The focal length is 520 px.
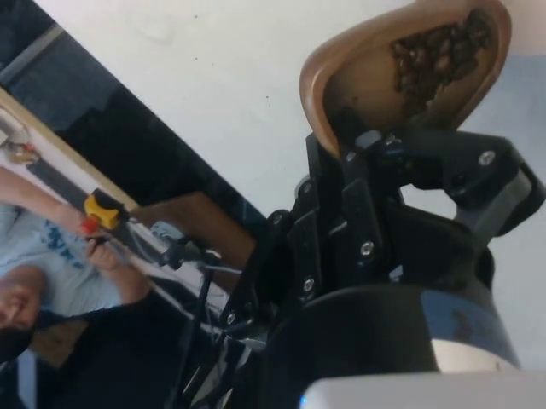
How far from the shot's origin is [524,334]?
0.662 meters

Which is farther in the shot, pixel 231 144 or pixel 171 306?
pixel 171 306

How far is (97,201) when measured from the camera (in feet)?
4.192

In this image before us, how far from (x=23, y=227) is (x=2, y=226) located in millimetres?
69

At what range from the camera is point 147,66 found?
0.619 metres

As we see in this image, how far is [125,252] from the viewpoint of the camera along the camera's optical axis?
65.92 inches

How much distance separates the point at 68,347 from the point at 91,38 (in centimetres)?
296.1

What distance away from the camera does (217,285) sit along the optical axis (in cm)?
135.8

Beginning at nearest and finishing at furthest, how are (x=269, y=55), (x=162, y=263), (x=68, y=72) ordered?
1. (x=269, y=55)
2. (x=162, y=263)
3. (x=68, y=72)

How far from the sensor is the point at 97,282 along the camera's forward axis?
183.8 centimetres

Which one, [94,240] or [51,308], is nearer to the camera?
[94,240]

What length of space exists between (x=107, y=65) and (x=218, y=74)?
19.2cm

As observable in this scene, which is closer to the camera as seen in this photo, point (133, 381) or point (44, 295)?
point (44, 295)

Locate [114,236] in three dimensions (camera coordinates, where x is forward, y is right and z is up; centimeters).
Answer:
(147.4, -45.4, -6.4)

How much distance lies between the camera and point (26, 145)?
4.139 ft

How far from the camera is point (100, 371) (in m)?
3.013

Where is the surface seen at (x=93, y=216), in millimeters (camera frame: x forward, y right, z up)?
(1291, -450, -7)

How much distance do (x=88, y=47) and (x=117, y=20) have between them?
3.78 inches

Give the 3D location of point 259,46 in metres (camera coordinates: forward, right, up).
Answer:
(0.489, -0.014, 0.157)

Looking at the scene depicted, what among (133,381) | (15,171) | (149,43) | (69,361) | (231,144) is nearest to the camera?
(149,43)

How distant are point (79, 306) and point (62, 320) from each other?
0.135m

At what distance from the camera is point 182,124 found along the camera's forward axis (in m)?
0.688

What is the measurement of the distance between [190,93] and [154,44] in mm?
67
